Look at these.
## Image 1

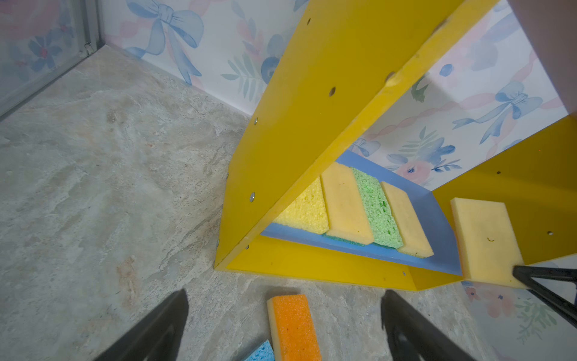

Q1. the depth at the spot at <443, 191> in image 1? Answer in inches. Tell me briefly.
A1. Looks like 19.9 in.

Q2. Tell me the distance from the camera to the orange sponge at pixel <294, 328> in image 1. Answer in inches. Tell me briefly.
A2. 11.2 in or so.

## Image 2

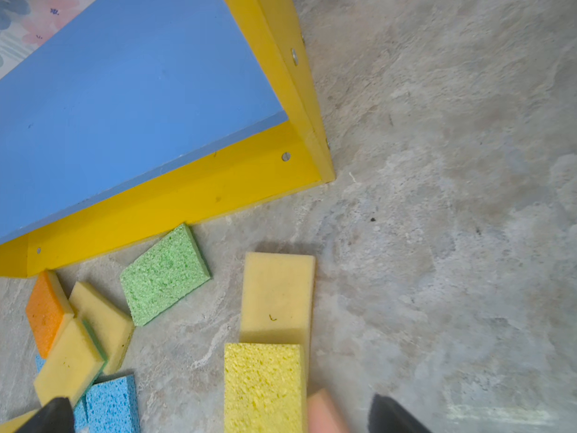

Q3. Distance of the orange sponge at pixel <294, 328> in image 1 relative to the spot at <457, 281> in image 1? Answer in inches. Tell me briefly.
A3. Approximately 15.6 in.

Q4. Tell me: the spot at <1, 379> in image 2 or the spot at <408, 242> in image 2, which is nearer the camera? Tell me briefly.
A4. The spot at <408, 242> in image 2 is closest.

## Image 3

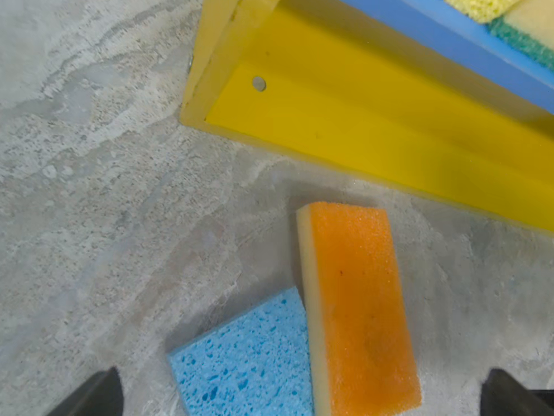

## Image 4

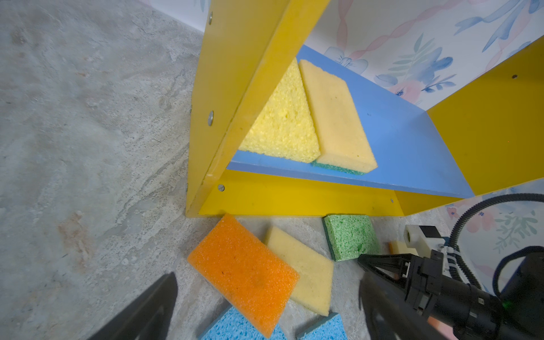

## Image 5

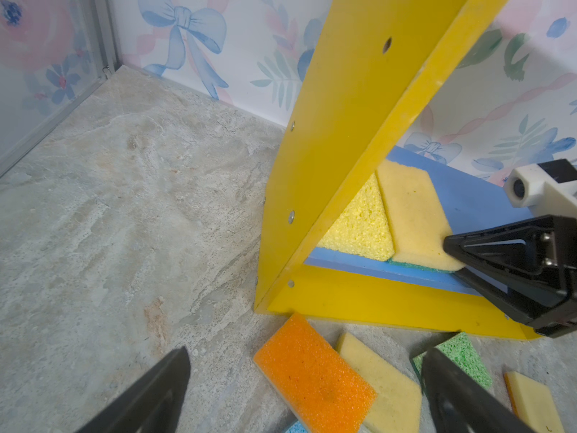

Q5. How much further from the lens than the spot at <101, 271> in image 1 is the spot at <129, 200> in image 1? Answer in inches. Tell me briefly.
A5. About 2.1 in further away.

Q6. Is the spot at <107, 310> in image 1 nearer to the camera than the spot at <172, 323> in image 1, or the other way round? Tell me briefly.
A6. The spot at <172, 323> in image 1 is nearer.

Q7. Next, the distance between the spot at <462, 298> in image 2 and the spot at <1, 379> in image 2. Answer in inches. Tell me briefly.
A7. Just about 25.9 in.

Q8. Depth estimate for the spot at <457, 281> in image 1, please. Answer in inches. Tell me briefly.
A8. 17.4 in or so.

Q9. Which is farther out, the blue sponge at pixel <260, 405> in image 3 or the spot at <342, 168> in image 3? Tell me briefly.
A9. The spot at <342, 168> in image 3, it's more distant.

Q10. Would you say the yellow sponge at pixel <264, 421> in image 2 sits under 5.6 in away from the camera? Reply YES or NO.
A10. NO.

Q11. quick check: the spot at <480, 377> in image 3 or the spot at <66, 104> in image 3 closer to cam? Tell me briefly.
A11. The spot at <66, 104> in image 3, I think.

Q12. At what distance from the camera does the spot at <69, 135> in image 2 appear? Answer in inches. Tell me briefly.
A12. Close to 10.7 in.

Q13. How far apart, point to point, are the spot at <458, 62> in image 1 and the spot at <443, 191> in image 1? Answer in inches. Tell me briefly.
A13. ~11.4 in

